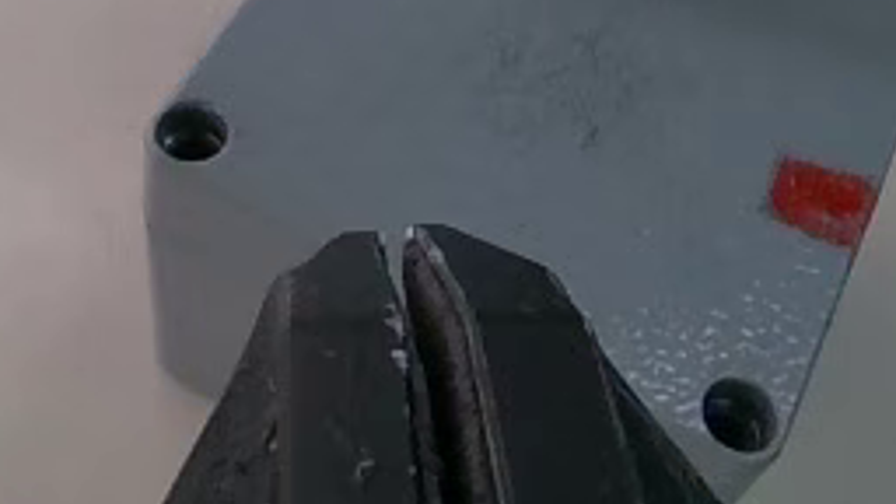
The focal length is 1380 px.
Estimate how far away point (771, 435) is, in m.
0.13
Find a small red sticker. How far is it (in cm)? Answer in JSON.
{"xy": [817, 201], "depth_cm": 15.0}
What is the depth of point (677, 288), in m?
0.14
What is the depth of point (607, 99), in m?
0.15
